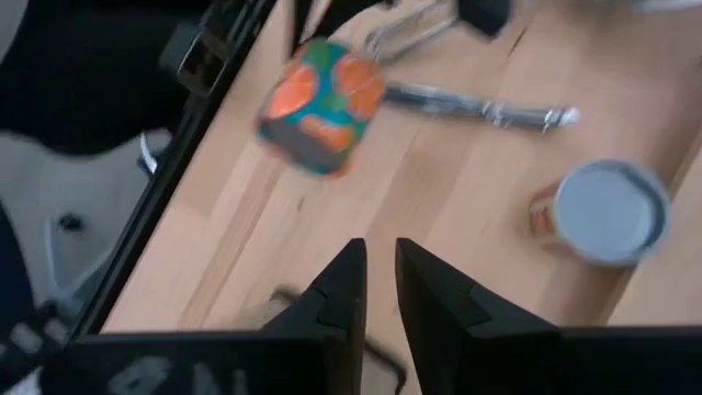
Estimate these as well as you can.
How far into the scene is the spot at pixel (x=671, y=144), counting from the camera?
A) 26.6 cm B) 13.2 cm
A
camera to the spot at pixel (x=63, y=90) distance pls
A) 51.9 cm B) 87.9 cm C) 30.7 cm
A
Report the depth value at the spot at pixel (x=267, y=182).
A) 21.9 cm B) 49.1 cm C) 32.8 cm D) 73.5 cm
C
